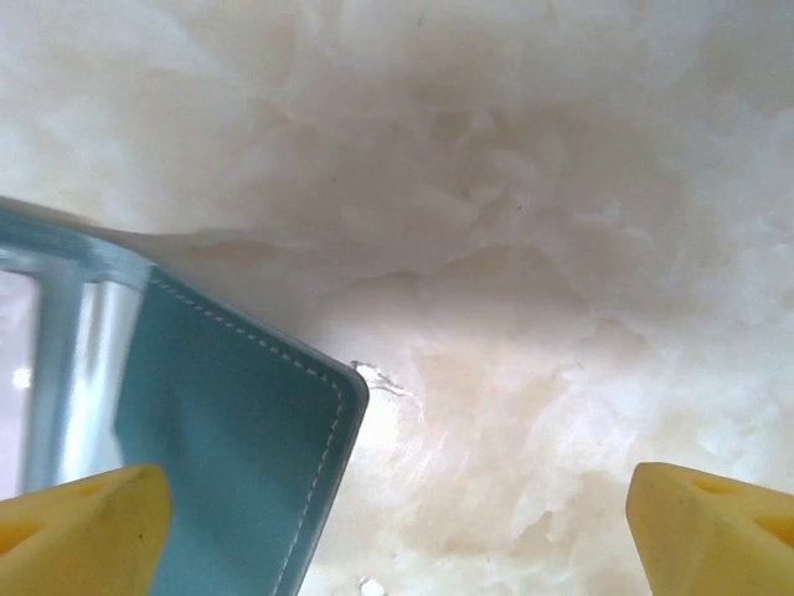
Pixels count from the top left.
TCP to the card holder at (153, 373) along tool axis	25 millimetres
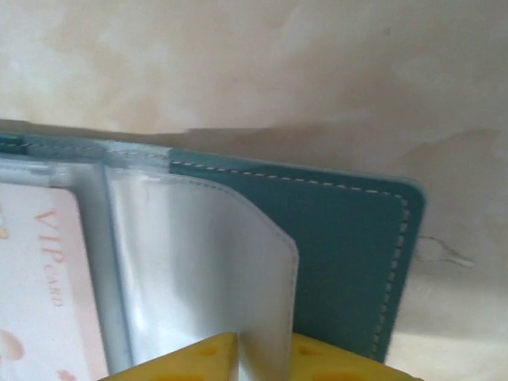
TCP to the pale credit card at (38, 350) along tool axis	13 millimetres
